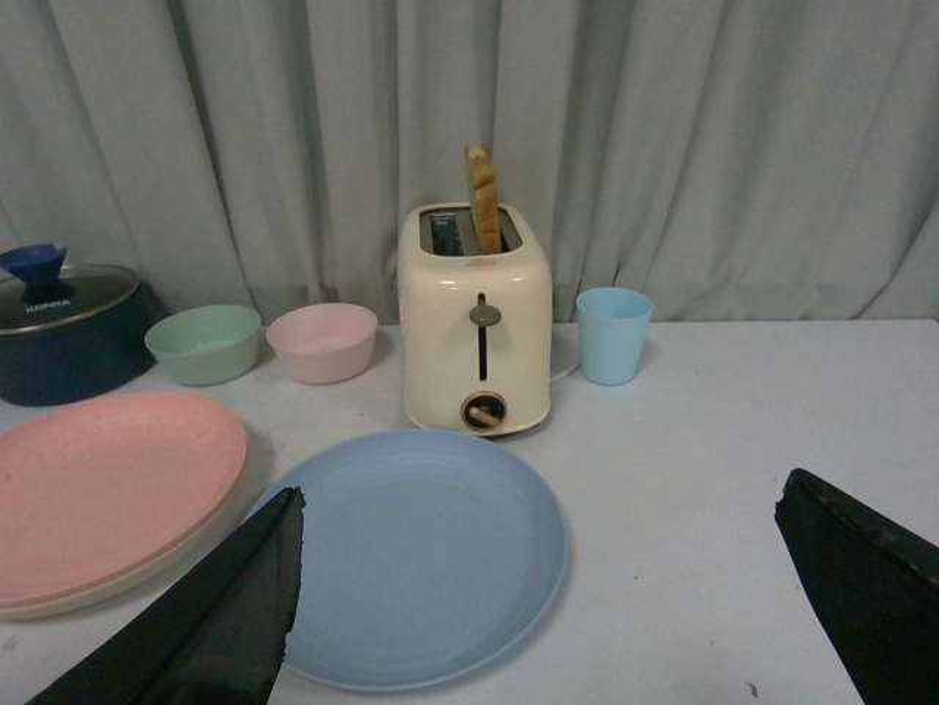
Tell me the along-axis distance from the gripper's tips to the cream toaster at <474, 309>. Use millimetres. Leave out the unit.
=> 338
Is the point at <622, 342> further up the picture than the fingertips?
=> yes
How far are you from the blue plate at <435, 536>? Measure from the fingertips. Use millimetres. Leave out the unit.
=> 352
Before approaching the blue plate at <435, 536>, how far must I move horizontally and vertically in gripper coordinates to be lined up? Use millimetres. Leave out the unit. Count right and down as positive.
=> [-35, 261]
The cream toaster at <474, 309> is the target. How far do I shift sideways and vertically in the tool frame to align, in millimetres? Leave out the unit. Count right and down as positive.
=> [-6, 125]
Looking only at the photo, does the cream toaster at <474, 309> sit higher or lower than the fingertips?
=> higher
